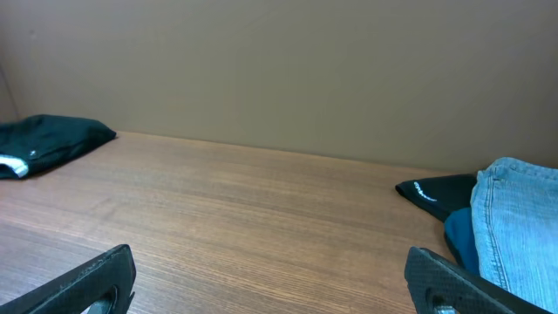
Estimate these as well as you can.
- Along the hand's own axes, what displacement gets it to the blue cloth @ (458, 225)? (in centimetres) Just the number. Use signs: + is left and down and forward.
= [-24.5, 17.2, 23.7]
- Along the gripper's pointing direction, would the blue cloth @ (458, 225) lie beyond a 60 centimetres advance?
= no
